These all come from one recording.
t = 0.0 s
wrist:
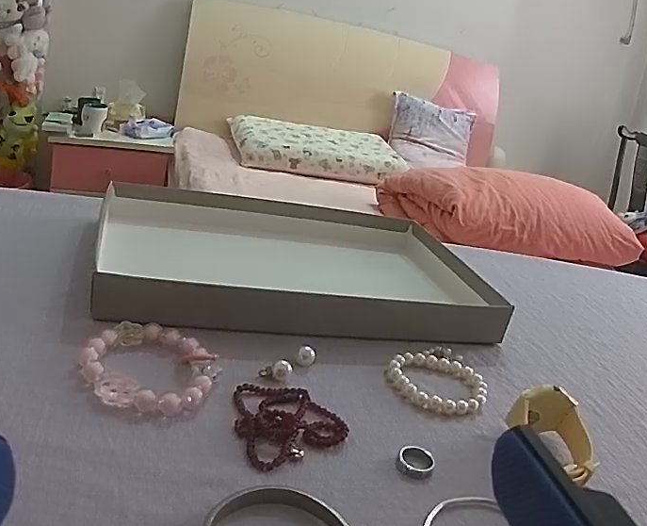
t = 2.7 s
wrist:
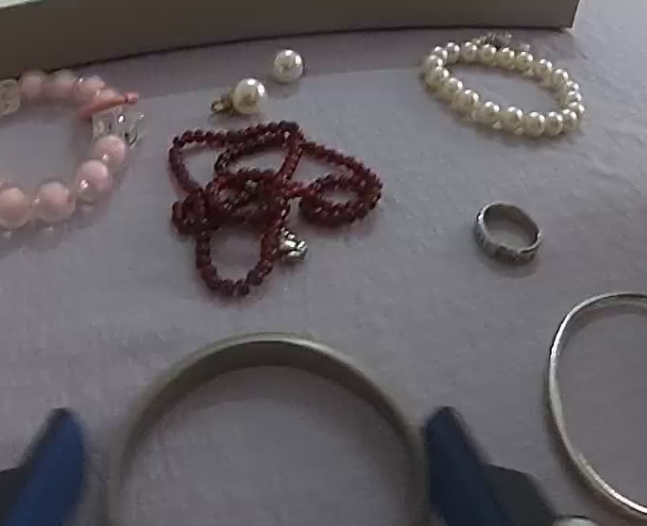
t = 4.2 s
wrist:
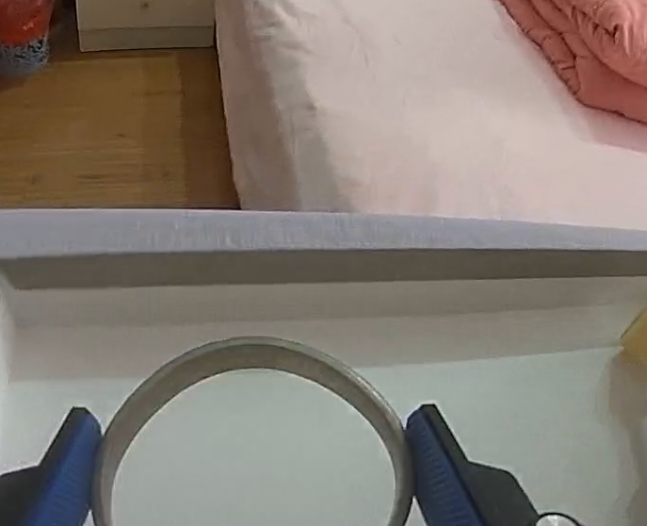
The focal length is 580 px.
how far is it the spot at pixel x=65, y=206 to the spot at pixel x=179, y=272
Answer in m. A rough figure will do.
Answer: 1.2 metres
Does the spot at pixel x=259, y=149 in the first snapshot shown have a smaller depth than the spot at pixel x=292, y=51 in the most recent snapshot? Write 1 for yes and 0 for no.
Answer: 0
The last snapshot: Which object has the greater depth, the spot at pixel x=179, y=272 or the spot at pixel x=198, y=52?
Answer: The spot at pixel x=198, y=52
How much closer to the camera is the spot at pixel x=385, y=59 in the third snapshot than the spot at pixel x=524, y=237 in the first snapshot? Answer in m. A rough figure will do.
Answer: 0.5 metres
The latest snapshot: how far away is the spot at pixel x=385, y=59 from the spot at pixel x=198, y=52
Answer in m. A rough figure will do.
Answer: 0.9 metres
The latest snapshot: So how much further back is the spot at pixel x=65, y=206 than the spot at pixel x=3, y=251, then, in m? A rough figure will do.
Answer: 1.0 metres
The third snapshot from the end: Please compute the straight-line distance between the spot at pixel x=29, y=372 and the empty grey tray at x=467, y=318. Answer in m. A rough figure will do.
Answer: 0.3 metres
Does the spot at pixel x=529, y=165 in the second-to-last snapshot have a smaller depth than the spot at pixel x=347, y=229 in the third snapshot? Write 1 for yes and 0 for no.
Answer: 1
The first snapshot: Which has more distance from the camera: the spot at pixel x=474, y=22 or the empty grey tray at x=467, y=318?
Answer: The spot at pixel x=474, y=22
